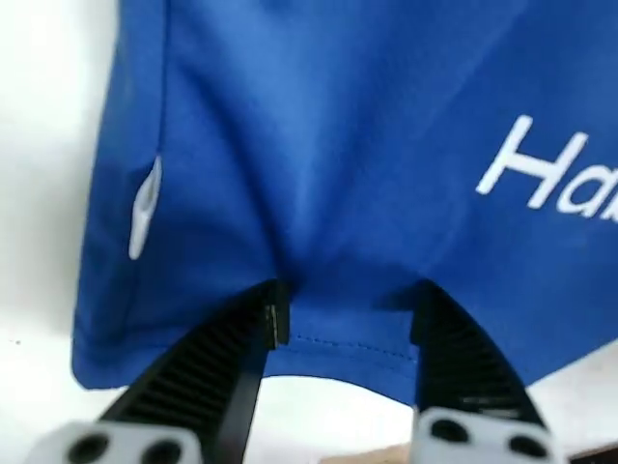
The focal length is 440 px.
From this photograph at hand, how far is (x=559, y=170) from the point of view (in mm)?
104

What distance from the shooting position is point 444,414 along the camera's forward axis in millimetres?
78

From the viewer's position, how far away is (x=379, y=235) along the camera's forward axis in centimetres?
11.2

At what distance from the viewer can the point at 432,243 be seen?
0.115 m

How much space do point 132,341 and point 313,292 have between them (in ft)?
0.172

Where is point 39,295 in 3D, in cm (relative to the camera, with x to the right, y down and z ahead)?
(-6.9, 1.8, 11.8)

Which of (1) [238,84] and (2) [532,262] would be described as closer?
(1) [238,84]

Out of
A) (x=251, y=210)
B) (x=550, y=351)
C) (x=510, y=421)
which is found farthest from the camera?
(x=550, y=351)

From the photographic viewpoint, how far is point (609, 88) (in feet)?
0.295

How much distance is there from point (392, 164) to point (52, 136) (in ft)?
0.240

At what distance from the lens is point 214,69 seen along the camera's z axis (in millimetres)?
82

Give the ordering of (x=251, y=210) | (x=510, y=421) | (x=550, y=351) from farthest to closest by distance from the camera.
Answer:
1. (x=550, y=351)
2. (x=251, y=210)
3. (x=510, y=421)

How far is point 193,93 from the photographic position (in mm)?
85

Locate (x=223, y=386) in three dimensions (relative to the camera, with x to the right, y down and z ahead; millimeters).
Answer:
(-15, 33, 90)

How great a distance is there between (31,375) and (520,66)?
0.157 m

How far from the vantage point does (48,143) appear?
92 millimetres

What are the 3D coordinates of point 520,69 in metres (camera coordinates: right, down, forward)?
(0.045, -0.032, 0.089)

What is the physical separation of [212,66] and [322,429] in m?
0.139

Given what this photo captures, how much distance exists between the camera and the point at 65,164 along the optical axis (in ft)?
0.313

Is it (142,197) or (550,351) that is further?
(550,351)

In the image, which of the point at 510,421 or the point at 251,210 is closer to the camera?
the point at 510,421

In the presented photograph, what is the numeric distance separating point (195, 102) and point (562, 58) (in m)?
0.073

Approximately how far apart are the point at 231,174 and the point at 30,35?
44mm
